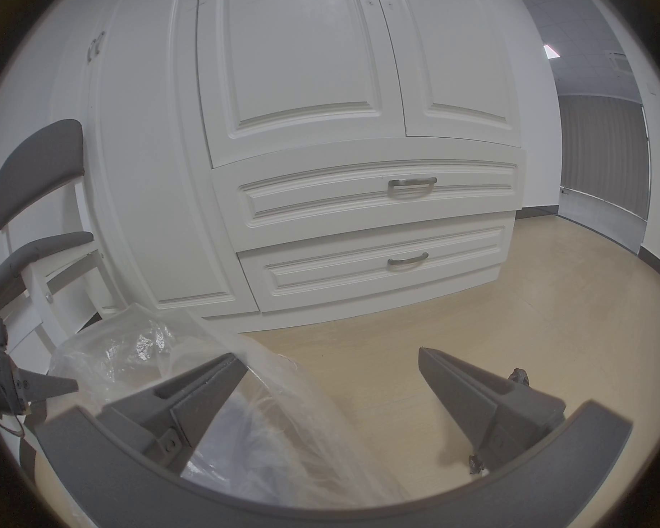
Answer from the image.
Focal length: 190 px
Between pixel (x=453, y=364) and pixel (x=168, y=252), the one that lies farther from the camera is pixel (x=168, y=252).
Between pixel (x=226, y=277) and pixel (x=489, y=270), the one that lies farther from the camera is pixel (x=489, y=270).
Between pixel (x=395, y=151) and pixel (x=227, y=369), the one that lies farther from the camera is pixel (x=395, y=151).
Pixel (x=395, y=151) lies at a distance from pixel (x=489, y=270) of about 50.0 cm.
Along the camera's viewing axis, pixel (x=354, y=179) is 33.4 cm out.
